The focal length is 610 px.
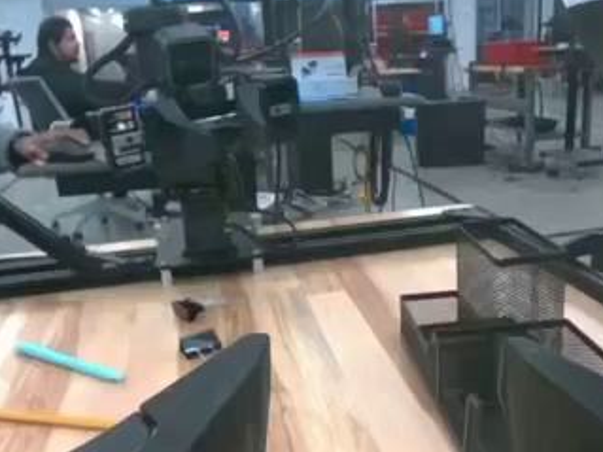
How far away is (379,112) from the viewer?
122.2 cm

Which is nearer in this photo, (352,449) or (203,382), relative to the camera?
(203,382)

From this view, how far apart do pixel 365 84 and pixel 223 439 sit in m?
1.335

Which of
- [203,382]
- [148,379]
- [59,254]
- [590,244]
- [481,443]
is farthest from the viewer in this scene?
[59,254]

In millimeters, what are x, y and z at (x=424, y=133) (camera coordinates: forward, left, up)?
(4624, -930, 693)

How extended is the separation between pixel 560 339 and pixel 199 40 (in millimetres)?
397

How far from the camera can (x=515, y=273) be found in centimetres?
44.9

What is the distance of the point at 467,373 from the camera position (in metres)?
0.446

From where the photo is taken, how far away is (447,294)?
56.0cm

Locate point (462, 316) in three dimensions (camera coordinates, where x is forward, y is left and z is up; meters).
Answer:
(0.538, -0.143, -0.081)

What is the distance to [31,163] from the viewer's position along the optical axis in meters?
1.168

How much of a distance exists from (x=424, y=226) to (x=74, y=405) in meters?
0.515

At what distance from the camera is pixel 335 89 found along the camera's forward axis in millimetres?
1287

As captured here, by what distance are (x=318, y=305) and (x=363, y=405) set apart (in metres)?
0.192

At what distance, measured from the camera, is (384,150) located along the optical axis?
5.005 feet

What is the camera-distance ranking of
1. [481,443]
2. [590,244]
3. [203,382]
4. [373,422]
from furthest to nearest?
1. [590,244]
2. [373,422]
3. [481,443]
4. [203,382]

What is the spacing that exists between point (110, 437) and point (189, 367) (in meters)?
0.466

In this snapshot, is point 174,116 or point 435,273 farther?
point 435,273

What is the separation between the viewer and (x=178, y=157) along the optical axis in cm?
54.5

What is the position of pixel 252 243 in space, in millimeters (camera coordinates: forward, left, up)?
(755, 59, -22)

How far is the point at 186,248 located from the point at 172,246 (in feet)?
0.067

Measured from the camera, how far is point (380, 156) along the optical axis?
1.565 metres
